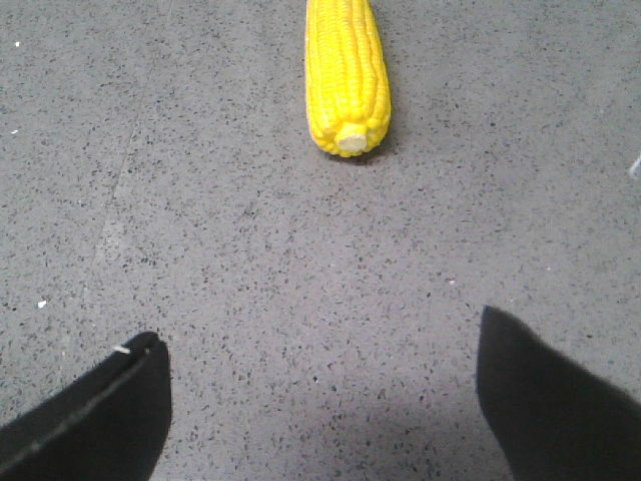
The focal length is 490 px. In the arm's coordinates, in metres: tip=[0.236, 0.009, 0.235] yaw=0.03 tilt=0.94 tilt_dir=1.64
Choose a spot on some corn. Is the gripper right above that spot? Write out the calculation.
Corn: at (346, 75)
Spot straight below the gripper: (344, 456)
Gap right in the image ~ 0.010 m
Gap up in the image ~ 0.196 m
Image right, in the arm's axes = (cos(yaw), sin(yaw)) = (cos(0.03), sin(0.03)) = (1.000, 0.030)
Image up, in the arm's axes = (-sin(yaw), cos(yaw)) = (-0.030, 1.000)
Move = gap right * image right + gap up * image up = 0.010 * (1.000, 0.030) + 0.196 * (-0.030, 1.000) = (0.004, 0.196) m
New position = tip + move = (0.236, 0.009) + (0.004, 0.196) = (0.240, 0.205) m
Length of the move = sqrt(0.004**2 + 0.196**2) = 0.196 m
Lined up (within 0.02 m)? 0.196 >= 0.02, so no
